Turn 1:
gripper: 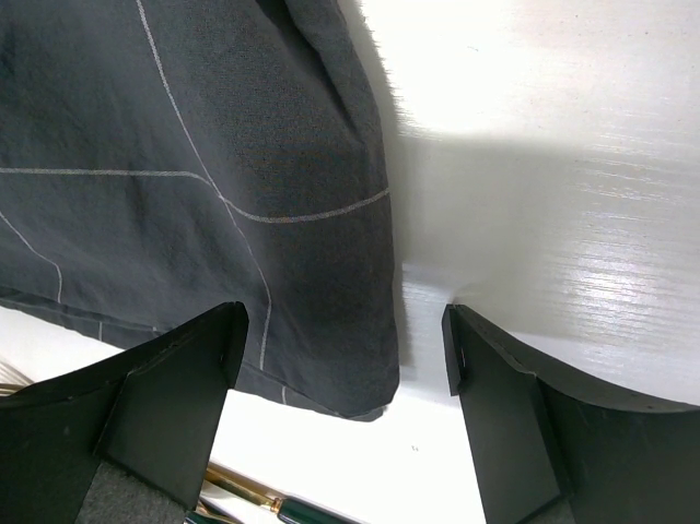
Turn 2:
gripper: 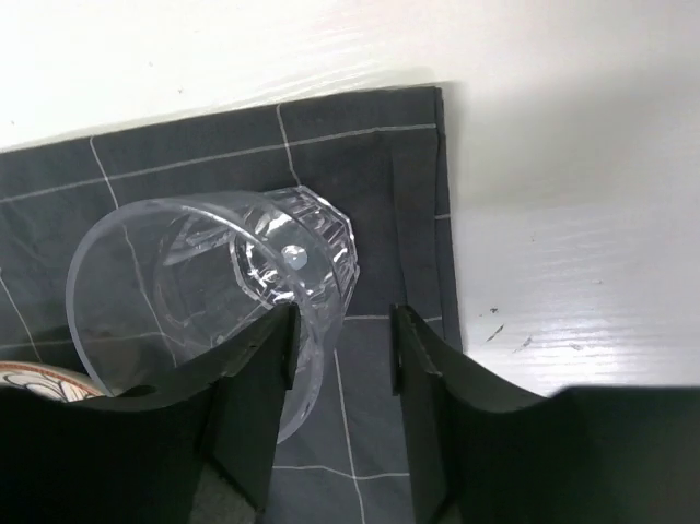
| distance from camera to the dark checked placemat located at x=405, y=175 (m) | 0.181 |
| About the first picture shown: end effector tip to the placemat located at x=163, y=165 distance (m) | 0.078 |
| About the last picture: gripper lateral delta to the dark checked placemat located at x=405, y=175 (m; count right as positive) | 0.025 |
